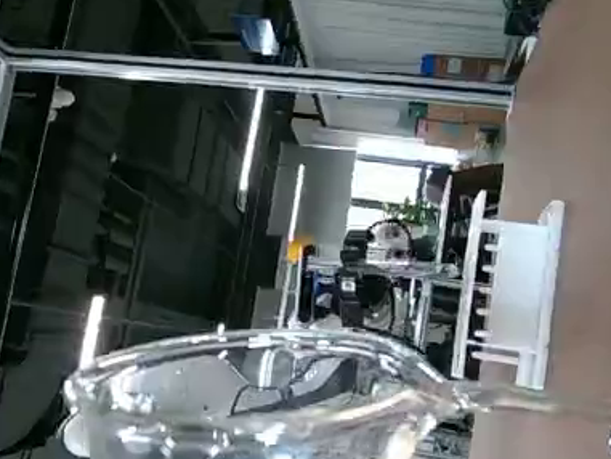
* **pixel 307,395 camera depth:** 17 cm
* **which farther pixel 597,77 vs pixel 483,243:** Pixel 483,243
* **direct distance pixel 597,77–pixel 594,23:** 9 cm
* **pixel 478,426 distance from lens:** 111 cm
